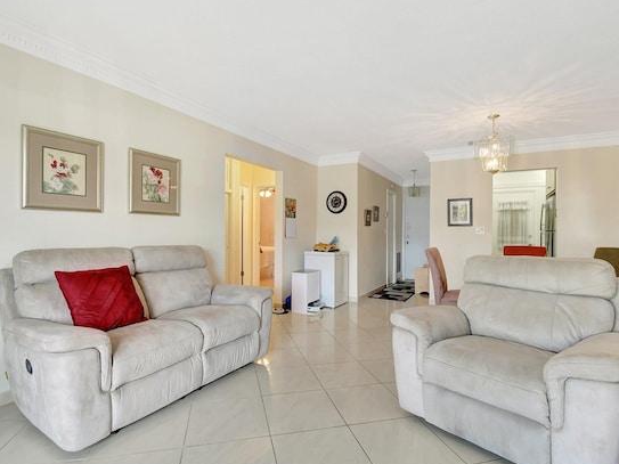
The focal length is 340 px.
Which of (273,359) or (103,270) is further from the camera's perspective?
(273,359)

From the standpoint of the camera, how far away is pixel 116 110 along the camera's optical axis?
2.79 metres

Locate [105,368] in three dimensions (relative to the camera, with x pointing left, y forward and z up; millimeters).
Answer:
(1058, 1747, -709)

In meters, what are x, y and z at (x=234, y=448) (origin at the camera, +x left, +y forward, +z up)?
(0.40, 1.77, -1.14)

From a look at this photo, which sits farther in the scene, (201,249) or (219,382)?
(201,249)

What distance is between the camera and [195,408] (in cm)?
218

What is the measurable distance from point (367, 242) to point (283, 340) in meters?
2.93

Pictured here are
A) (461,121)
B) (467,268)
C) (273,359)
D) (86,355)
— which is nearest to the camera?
(86,355)

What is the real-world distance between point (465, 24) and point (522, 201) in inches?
239

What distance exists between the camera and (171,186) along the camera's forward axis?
3.25 metres

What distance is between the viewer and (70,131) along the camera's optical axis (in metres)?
2.48

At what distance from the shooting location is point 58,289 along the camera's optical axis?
213 centimetres

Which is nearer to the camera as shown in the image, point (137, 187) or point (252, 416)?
point (252, 416)

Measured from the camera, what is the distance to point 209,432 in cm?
191

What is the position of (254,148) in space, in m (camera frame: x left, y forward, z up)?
(0.70, 4.32, 1.07)

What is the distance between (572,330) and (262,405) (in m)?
1.91

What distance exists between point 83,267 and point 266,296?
1369mm

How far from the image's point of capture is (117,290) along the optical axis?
2292mm

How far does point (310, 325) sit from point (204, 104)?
109 inches

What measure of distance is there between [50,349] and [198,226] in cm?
204

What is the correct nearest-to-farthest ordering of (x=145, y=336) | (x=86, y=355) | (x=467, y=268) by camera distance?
1. (x=86, y=355)
2. (x=145, y=336)
3. (x=467, y=268)

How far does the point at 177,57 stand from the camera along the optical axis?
8.36 ft

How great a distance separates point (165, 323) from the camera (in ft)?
7.47
